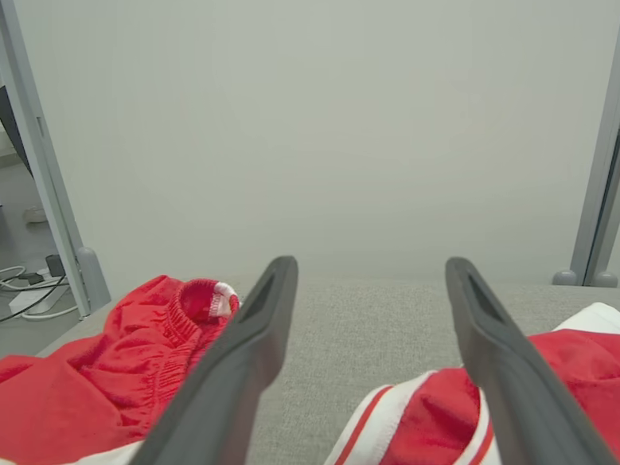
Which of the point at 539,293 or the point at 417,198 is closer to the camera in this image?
the point at 539,293

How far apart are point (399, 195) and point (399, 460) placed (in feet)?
1.768

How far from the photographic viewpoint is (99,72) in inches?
29.27

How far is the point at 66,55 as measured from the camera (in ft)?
2.454

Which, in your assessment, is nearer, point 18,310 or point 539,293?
point 539,293

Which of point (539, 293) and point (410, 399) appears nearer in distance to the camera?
point (410, 399)

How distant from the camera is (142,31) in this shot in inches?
27.23

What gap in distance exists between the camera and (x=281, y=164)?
27.99 inches

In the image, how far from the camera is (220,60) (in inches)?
26.46

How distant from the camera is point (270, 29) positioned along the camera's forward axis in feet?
2.071

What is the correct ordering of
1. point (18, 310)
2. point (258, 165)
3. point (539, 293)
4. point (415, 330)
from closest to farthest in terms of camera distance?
point (415, 330) → point (539, 293) → point (258, 165) → point (18, 310)

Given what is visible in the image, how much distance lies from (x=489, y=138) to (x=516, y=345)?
602 millimetres

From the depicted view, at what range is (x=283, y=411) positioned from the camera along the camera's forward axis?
263 mm

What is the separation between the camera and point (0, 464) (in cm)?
22.7

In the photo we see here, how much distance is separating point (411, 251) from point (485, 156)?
213 mm

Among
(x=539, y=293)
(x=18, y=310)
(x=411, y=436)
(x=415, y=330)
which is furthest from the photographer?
(x=18, y=310)

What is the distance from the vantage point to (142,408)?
0.239m

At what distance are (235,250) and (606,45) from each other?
71.9 cm

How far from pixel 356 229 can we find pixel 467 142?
9.77 inches

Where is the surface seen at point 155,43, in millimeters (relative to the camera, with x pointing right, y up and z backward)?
(-247, 309, -694)

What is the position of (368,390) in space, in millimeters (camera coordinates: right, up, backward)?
(41, -111, -268)

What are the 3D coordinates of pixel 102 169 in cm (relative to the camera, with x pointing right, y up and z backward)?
(-38.8, 11.9, -82.2)

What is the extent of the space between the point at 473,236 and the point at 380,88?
0.299 m
